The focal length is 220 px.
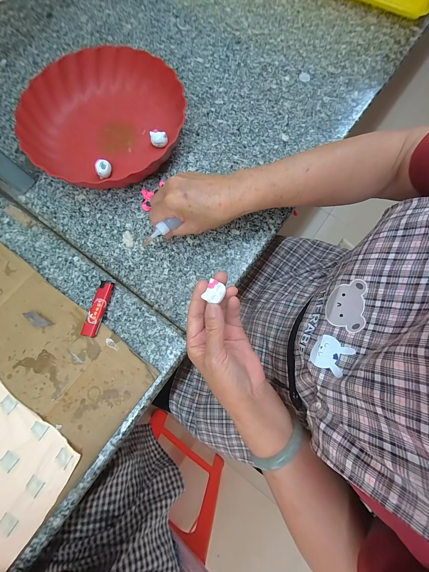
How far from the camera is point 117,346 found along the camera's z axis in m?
0.290

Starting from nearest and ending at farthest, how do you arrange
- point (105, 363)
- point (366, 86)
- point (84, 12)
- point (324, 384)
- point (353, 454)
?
1. point (353, 454)
2. point (324, 384)
3. point (105, 363)
4. point (366, 86)
5. point (84, 12)

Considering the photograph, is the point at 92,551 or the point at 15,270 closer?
the point at 15,270

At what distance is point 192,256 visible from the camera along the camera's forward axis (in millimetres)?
326

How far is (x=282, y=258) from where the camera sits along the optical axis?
467 millimetres

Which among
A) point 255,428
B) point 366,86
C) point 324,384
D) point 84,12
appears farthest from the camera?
point 84,12

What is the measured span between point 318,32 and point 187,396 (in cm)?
75.0

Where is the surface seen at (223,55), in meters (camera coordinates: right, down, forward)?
(0.017, -0.427, 0.414)

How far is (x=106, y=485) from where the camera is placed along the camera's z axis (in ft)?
1.288

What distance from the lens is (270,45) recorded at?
41.8cm

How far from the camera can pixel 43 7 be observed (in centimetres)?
45.1

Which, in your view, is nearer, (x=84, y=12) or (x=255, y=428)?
(x=255, y=428)

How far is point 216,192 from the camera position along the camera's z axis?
25.8 centimetres

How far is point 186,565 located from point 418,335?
25.86 inches

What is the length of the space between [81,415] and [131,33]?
26.32 inches

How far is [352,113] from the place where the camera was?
1.248ft

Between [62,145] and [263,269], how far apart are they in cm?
42.3

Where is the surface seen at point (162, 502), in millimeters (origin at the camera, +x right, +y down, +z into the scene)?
(-97, 405, 416)

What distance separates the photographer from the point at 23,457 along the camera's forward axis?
26.2 cm

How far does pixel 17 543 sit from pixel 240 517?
1.565 m

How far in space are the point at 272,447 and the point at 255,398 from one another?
0.048 meters

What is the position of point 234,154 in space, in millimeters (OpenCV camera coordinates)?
(33, -216, 367)
